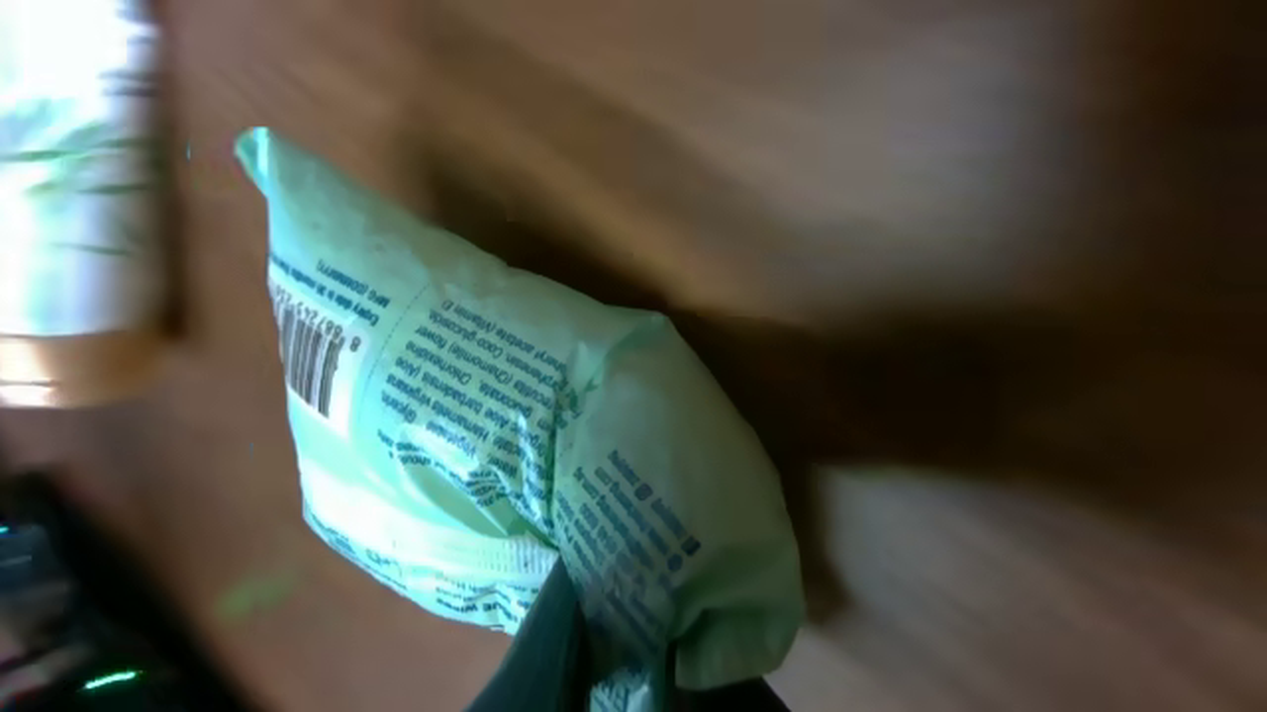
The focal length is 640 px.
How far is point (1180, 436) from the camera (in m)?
0.071
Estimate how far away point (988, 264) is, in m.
0.075
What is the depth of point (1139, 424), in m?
0.073
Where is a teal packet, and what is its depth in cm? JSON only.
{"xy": [521, 432], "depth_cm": 8.8}
